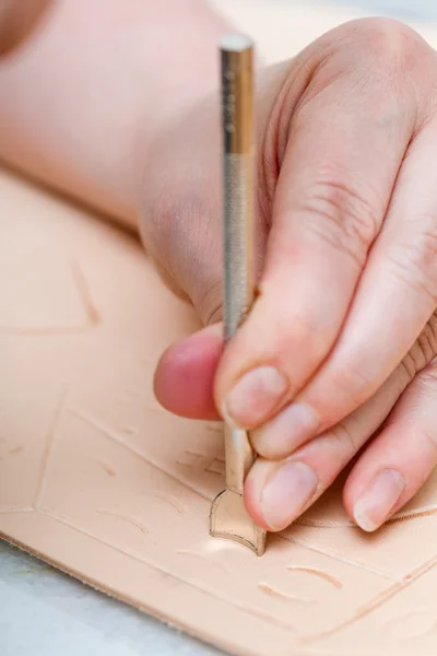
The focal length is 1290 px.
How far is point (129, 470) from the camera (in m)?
0.32
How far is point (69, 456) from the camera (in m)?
0.33
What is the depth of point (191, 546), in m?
0.30
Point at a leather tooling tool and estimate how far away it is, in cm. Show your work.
Position in the image: (236, 270)
Edge pixels: (236, 34), (236, 541)
Size in the image = 541 − 34 = 507 px
True size ≈ 10.3 cm
Distance = focal length × true size / size in the image = 1290 × 10.3 / 507 = 26.2 cm
